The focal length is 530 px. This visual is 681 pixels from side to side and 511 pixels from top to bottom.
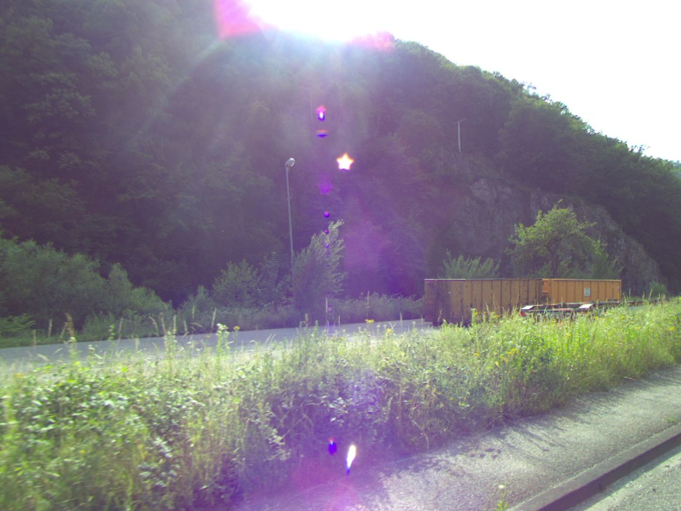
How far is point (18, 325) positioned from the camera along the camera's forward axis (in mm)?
23249

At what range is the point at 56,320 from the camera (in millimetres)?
27754

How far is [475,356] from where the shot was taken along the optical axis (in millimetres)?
6697

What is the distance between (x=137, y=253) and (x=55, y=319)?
174 feet

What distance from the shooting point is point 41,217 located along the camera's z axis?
65652 millimetres

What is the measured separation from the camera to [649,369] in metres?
8.22

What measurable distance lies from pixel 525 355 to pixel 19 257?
91.9 feet

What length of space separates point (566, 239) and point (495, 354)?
37.0 metres

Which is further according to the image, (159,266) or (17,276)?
(159,266)

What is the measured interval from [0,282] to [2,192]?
1774 inches

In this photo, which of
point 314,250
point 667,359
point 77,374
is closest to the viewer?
point 667,359

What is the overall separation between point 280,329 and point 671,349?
1725 cm

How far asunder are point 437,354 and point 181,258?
2727 inches

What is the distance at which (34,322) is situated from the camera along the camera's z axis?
950 inches

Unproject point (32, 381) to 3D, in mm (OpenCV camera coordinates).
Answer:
(-6696, 2629, 11308)

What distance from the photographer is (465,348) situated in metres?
6.43

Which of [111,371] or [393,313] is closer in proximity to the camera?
[111,371]

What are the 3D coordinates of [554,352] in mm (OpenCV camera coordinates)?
(2745, 1209, 6899)

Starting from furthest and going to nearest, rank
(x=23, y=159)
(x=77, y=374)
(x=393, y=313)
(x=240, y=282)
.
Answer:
(x=23, y=159) → (x=240, y=282) → (x=393, y=313) → (x=77, y=374)

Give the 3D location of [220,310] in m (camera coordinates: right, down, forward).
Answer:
(-6.74, 3.00, 29.60)

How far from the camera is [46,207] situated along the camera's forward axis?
61.5 m

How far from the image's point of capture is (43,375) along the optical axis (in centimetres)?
1244

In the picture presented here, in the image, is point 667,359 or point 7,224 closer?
point 667,359
